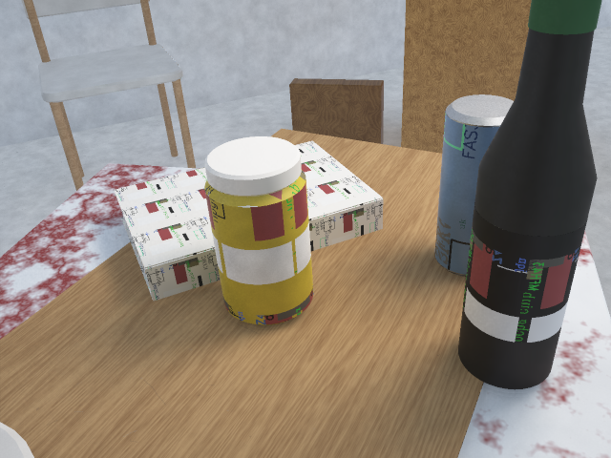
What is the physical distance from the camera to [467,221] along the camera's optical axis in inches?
16.94

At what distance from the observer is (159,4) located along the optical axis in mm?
2589

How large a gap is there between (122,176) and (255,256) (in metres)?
0.330

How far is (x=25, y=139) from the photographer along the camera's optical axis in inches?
103.92

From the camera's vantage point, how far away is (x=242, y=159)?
14.88 inches

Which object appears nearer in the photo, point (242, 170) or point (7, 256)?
point (242, 170)

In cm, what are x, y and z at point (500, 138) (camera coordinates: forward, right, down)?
(30.1, 10.2, -4.7)

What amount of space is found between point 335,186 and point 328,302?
131mm

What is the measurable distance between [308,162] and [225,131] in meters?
2.101

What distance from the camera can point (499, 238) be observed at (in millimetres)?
313

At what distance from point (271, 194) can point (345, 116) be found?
194.0cm

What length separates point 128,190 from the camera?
21.65 inches

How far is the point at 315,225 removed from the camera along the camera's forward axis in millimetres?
492

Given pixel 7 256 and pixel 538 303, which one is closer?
pixel 538 303

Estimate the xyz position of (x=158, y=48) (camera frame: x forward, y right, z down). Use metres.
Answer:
(2.124, -0.538, -0.664)

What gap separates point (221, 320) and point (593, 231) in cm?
164.2

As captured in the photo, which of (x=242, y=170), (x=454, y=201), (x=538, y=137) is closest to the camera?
(x=538, y=137)

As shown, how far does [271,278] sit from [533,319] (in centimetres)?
16.8

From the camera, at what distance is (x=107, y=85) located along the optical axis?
180.0 centimetres

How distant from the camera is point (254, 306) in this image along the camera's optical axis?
41.0 centimetres

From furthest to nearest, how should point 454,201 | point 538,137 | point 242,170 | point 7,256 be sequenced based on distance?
point 7,256
point 454,201
point 242,170
point 538,137

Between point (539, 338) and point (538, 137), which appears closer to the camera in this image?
point (538, 137)

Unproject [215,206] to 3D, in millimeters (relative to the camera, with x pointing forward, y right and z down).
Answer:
(377, -59, -15)
